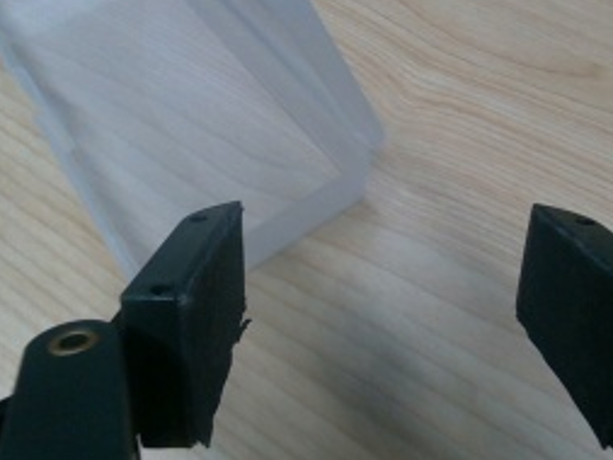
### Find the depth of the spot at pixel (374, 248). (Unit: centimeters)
15.2 centimeters.

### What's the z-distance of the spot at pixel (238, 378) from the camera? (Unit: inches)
5.4 inches.

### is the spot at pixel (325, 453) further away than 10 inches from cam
No.

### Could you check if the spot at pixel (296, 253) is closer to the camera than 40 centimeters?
Yes.

